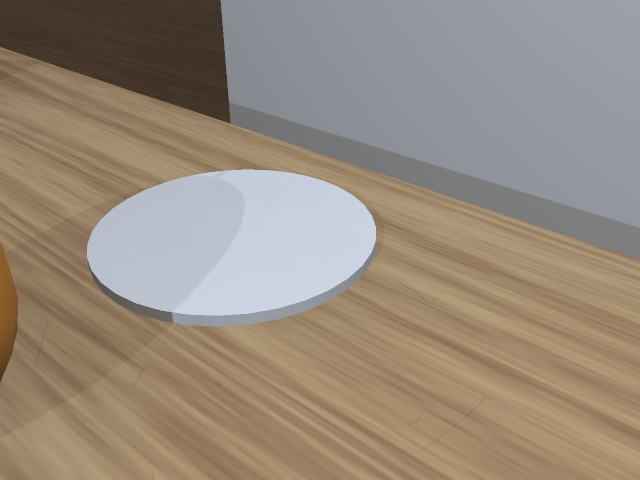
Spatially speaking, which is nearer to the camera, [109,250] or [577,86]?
[109,250]

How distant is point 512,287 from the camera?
0.689 feet

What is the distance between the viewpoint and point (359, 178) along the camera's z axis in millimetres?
280

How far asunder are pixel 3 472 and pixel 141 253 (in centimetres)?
8.8

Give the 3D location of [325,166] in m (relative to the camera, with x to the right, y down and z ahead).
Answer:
(0.002, -0.033, 0.291)

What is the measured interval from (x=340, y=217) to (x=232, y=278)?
5.3 centimetres

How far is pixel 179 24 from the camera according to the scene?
371.6 cm

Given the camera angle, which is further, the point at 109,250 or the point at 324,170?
the point at 324,170

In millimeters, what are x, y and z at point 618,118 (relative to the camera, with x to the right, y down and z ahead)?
(244, -99, 535)

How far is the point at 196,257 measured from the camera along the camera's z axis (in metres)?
0.219

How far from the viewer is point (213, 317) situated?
0.192m

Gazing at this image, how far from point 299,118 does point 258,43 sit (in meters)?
0.100

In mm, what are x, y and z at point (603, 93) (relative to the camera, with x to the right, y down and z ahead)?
(232, -120, 535)

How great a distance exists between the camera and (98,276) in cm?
21.0

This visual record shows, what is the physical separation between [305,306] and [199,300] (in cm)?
3.2

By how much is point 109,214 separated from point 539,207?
467 mm

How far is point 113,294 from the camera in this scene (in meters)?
0.203

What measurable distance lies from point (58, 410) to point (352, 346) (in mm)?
79

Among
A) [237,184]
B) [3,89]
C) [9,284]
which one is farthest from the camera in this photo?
[3,89]

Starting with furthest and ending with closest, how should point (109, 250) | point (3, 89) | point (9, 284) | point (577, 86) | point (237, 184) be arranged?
point (577, 86) → point (3, 89) → point (237, 184) → point (109, 250) → point (9, 284)

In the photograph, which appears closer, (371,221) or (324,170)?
(371,221)

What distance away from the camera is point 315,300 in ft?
0.658

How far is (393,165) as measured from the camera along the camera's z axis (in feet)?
2.330
